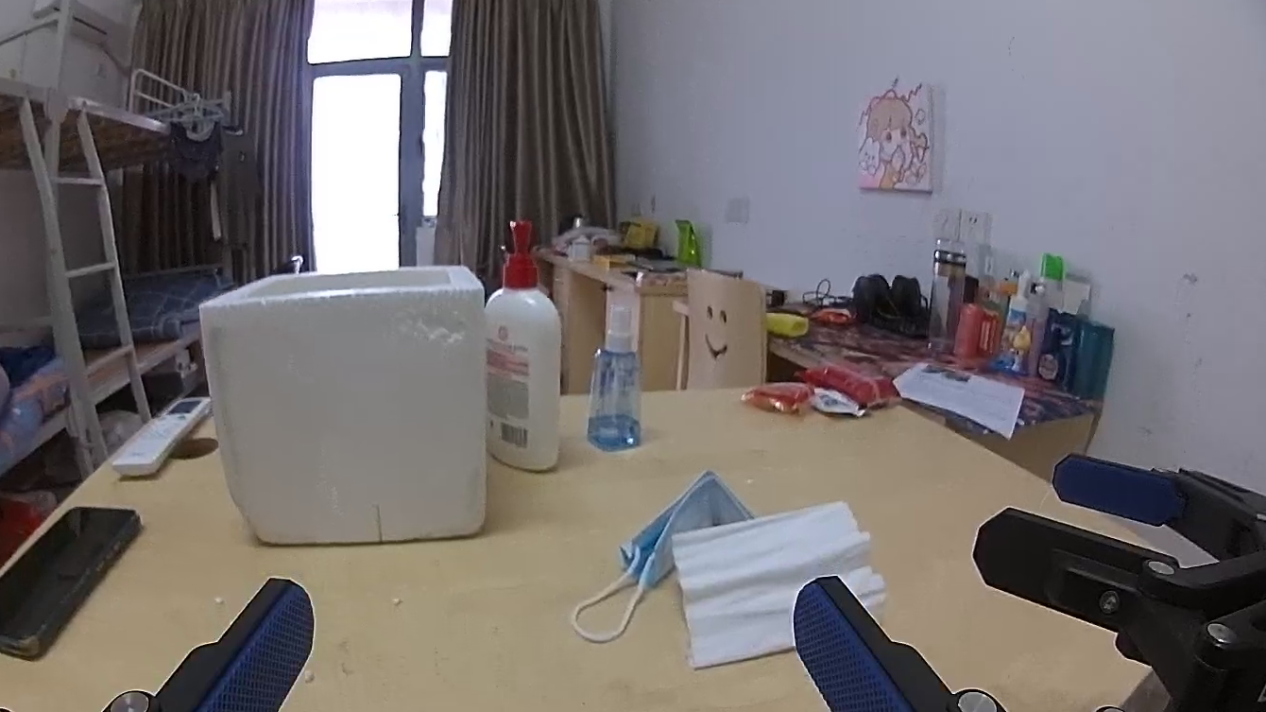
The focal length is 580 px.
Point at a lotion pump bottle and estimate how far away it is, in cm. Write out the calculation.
Pixel: (521, 378)
Endpoints: (522, 218), (524, 470)
Size in the image = sqrt((524 - 522)^2 + (470 - 218)^2) = 252 px
Real size ≈ 19.9 cm
Distance = focal length * real size / size in the image = 580 * 19.9 / 252 = 45.8 cm
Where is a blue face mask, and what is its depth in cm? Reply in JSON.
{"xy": [690, 522], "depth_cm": 33.5}
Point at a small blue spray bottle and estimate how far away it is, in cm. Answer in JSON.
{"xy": [614, 383], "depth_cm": 50.6}
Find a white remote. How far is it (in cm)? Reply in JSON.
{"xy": [162, 423], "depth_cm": 49.2}
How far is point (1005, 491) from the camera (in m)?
0.424
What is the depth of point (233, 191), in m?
2.886
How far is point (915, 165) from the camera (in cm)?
119.5
